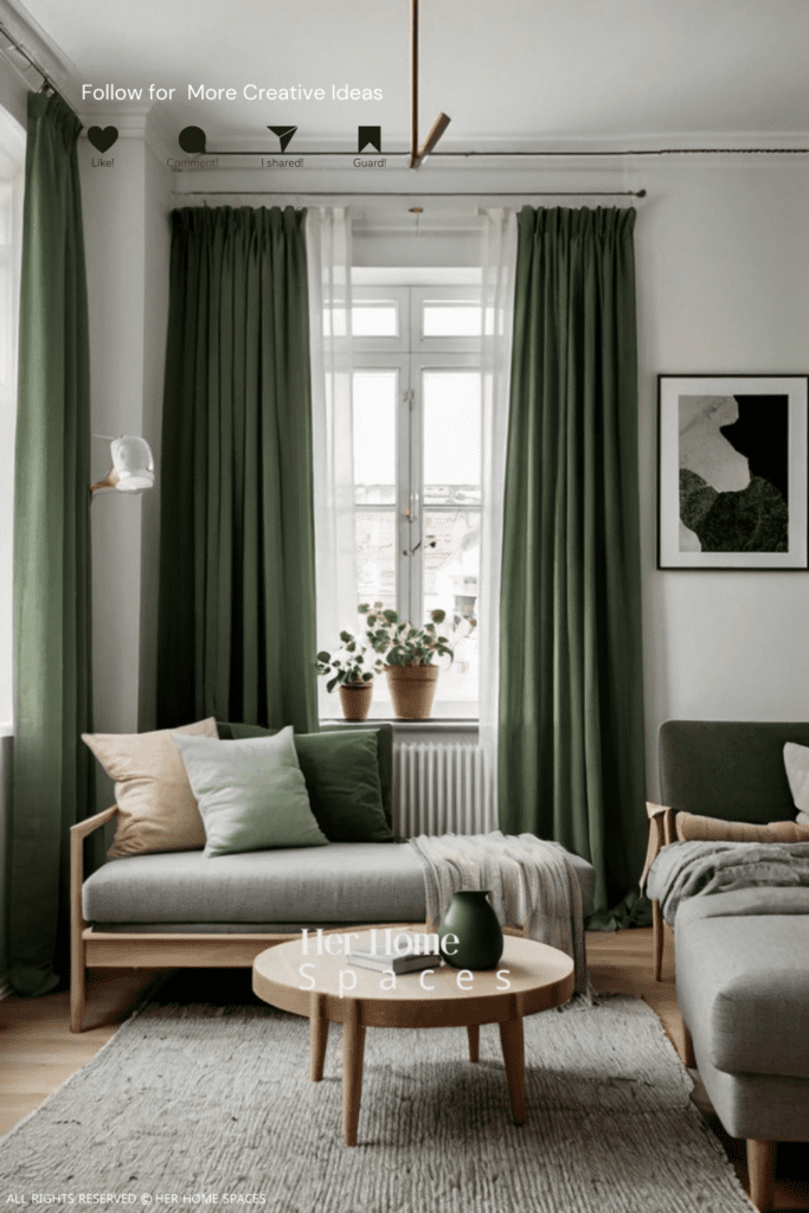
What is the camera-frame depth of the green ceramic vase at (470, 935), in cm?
239.5
